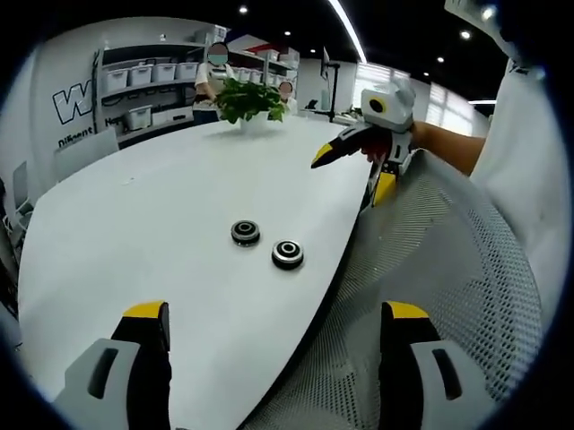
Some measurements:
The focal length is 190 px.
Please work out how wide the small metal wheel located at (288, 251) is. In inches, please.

1.6 inches

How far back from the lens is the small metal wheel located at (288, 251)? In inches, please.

9.9 inches

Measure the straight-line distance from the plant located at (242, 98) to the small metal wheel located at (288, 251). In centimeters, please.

80.7 centimeters

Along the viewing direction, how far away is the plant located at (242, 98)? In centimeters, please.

75.2 centimeters

